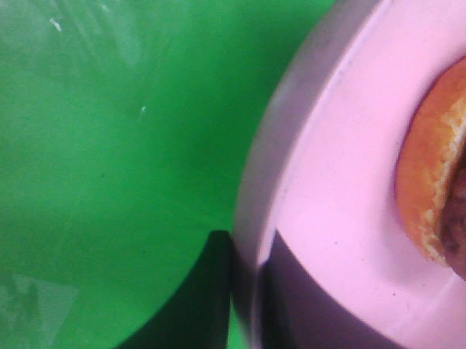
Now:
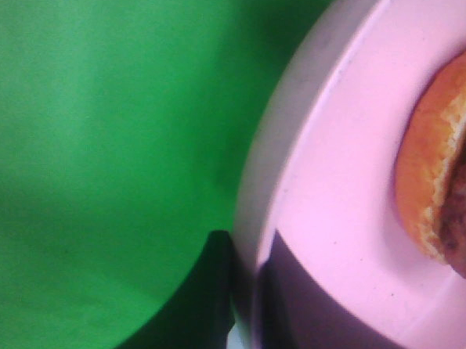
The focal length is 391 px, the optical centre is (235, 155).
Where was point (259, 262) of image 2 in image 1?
moved
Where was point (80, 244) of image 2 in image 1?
hidden
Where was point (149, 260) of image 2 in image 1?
hidden
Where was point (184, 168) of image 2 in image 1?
hidden
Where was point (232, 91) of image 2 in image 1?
hidden
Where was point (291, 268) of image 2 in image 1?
on the gripper
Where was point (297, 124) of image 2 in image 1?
moved
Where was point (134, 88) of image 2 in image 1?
hidden
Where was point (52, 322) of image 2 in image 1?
hidden
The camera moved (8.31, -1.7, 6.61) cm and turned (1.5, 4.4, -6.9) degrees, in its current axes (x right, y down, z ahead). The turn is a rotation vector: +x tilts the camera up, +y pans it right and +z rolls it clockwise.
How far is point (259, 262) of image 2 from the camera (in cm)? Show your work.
In image 1: it moved, so can't triangulate
Depth ≈ 9.4 cm
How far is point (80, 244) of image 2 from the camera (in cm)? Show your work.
In image 1: hidden, so can't triangulate
Depth ≈ 19.0 cm
